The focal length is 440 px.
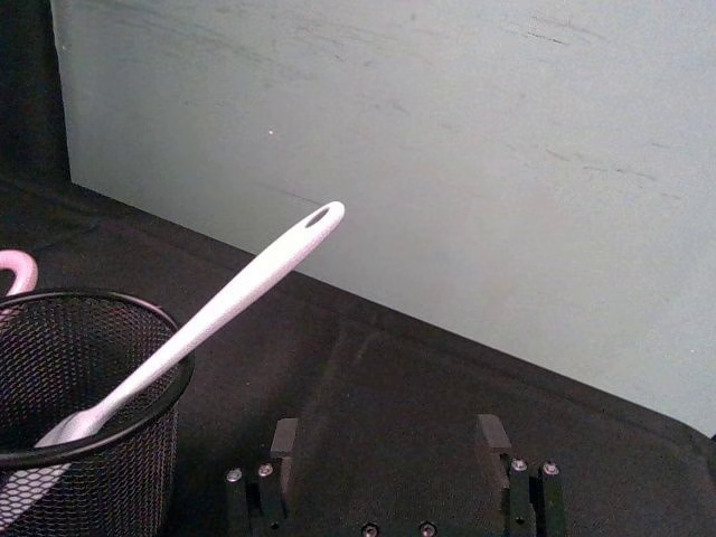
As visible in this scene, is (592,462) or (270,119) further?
(270,119)

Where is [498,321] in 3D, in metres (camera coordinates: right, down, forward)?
(0.236, 0.088, 0.737)

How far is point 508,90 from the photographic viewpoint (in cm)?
58.8

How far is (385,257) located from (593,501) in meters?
0.500

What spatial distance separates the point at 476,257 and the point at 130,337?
1.879ft

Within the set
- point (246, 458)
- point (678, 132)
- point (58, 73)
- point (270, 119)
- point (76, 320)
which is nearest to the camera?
point (76, 320)

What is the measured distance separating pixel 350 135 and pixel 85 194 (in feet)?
1.224

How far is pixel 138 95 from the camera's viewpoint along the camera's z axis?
0.758 meters

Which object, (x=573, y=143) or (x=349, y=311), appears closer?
(x=349, y=311)

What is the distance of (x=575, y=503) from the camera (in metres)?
0.291

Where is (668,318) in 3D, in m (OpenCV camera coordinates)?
(0.463, 0.073, 0.650)

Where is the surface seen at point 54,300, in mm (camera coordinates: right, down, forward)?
(-141, 15, 203)

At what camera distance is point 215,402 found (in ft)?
0.975

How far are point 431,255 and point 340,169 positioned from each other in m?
0.202

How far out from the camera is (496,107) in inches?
23.68

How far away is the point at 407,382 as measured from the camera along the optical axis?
1.133 feet

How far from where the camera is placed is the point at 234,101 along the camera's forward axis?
2.329ft

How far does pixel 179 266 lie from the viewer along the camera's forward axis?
0.395 metres

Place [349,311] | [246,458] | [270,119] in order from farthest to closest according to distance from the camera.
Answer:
[270,119] → [349,311] → [246,458]

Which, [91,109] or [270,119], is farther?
[91,109]

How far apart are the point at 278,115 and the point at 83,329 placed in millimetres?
557

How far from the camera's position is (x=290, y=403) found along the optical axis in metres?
0.307

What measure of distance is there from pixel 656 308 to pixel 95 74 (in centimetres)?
99.5
